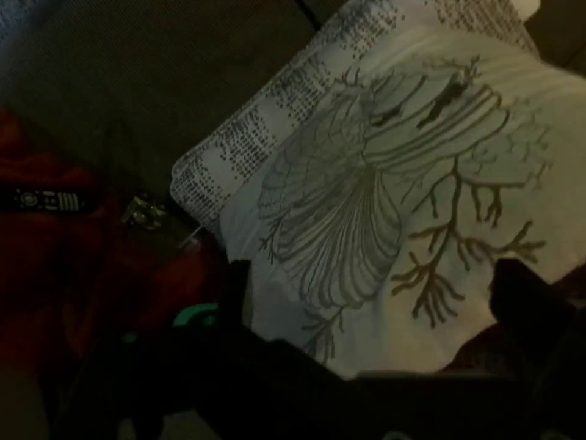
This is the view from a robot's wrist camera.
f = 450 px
Judging from the image, how far is the spot at <404, 360> from the black remote at <46, 200>? No need to be exact.
Approximately 70 cm.
Judging from the image, how far is the spot at <563, 80> from the white pillow at <447, 153>? No need to be exact.
Approximately 12 cm.
Judging from the image, how far is the spot at <398, 281> from the spot at <497, 92>? No need to be exact.
Approximately 19 cm.
Judging from the image, how far is the spot at <251, 51> from the spot at <550, 167>? No need to be exact.
Approximately 54 cm.
